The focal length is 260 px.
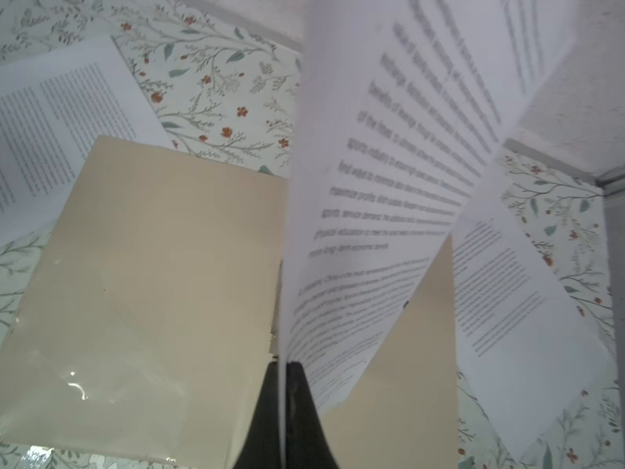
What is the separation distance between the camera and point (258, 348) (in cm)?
28.8

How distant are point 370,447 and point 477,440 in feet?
0.433

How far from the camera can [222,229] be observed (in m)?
0.312

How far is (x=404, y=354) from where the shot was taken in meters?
0.333

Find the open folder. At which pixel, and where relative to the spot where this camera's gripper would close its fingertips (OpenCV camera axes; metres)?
(156, 264), offset (-0.167, -0.016, 0.188)

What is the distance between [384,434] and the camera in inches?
11.93

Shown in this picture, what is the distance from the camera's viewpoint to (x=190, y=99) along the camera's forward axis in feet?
1.149

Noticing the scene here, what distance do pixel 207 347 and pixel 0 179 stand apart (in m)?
0.299

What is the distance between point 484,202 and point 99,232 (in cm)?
52.9

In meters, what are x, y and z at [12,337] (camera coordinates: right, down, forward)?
(-0.297, 0.096, 0.232)

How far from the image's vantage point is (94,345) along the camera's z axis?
24.9cm

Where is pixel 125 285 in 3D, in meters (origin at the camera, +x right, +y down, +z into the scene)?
(-0.207, 0.052, 0.270)

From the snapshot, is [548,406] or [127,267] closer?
[127,267]

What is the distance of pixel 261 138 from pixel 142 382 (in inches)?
12.05

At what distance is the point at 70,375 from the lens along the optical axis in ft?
0.780

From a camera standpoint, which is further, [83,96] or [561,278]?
[561,278]

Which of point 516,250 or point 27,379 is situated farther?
point 516,250

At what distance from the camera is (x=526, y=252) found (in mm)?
421
